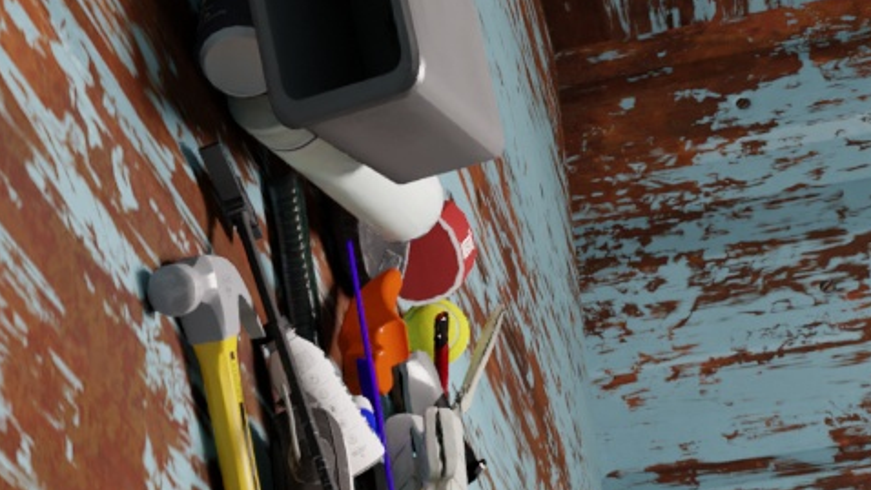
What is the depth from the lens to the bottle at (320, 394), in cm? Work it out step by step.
Opposite edges: (268, 359), (366, 471)
Actual size parallel to the image plane: about 9.9 cm
Apparent size = sqrt((366 - 268)^2 + (471 - 359)^2) = 149 px
Focal length: about 1670 px
Distance = focal length * actual size / apparent size = 1670 * 9.9 / 149 = 111.0 cm
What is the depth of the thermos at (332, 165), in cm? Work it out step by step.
Opposite edges: (229, 109), (442, 211)
Actual size parallel to the image plane: about 17.1 cm
Apparent size = sqrt((442 - 229)^2 + (211 - 109)^2) = 236 px
Distance = focal length * actual size / apparent size = 1670 * 17.1 / 236 = 121.0 cm
